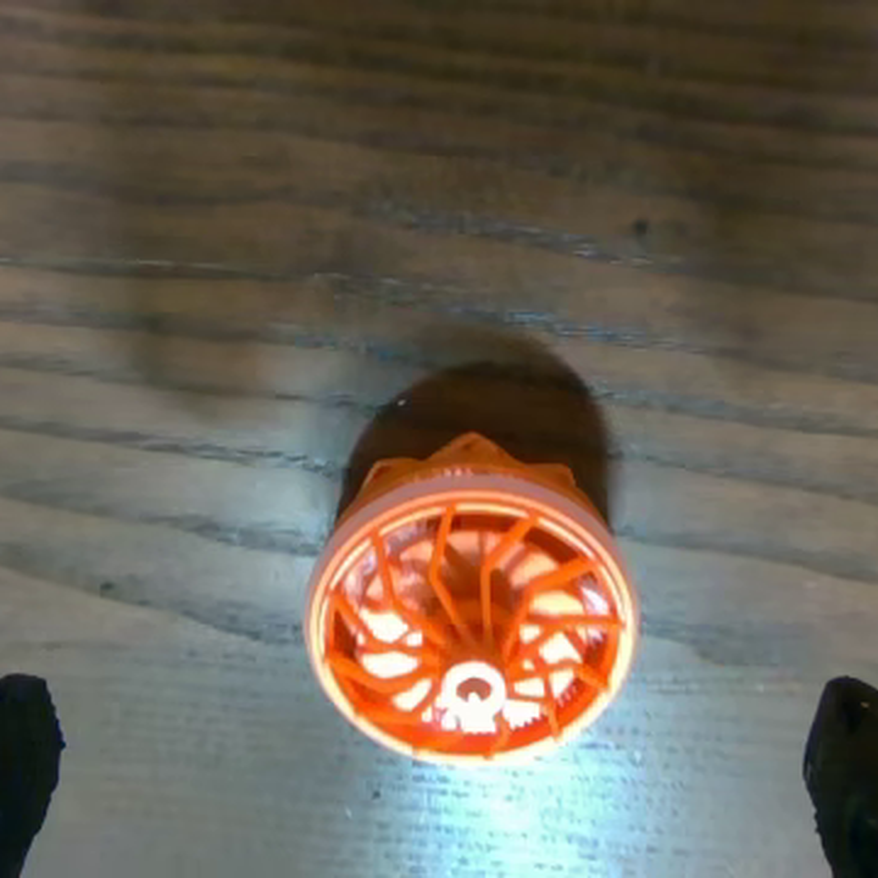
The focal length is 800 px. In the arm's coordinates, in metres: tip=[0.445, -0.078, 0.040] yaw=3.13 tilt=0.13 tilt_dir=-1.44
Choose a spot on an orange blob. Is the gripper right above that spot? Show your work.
Orange blob: pixel (469, 623)
Where the gripper would land: (417, 615)
Offset right in the picture ≈ 0.007 m
Offset up in the picture ≈ -0.001 m
Picture right, in the arm's axes = (cos(yaw), sin(yaw)) = (cos(3.13), sin(3.13)) = (-1.000, 0.012)
Picture up, in the arm's axes = (-sin(yaw), cos(yaw)) = (-0.012, -1.000)
Move = offset right × picture right + offset up × picture up = 0.007 × (-1.000, 0.012) + (-0.001) × (-0.012, -1.000) = (-0.007, 0.001) m
Goal = tip + move = (0.445, -0.078) + (-0.007, 0.001) = (0.438, -0.077) m
Length of the move = √((-0.007)² + 0.001²) = 0.007 m
Lined up (within 0.02 m)? 0.007 < 0.02, so yes
